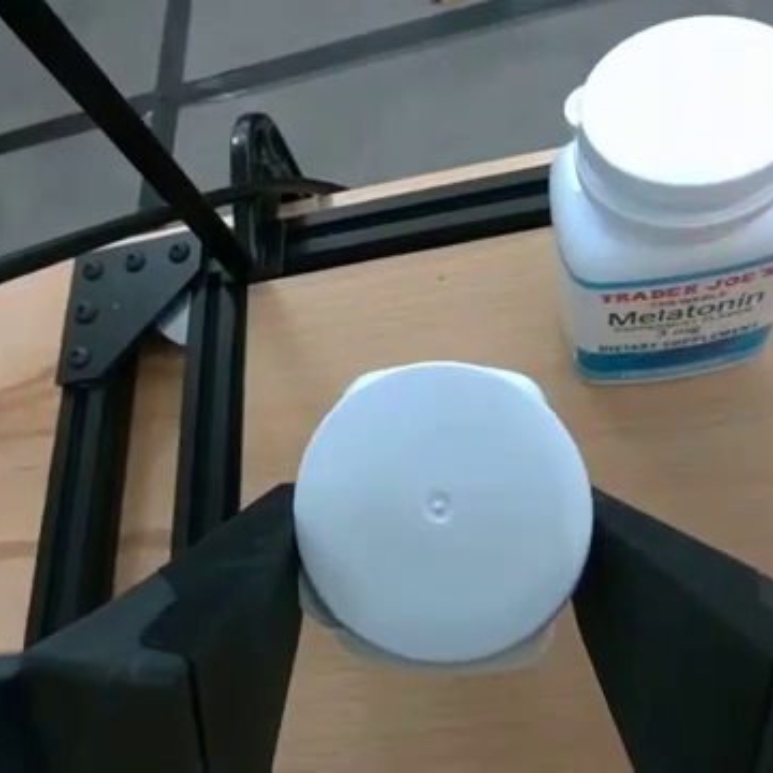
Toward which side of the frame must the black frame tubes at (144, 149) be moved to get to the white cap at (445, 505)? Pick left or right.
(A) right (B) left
(A)
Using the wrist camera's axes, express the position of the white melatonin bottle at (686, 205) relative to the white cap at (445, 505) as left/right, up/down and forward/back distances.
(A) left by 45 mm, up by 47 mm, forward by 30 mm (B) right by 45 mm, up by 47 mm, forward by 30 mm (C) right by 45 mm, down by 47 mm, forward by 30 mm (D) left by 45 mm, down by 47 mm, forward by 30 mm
(B)
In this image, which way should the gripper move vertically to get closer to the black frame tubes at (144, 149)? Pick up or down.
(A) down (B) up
(B)
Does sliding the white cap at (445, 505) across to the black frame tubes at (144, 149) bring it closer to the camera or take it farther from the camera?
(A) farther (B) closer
(A)
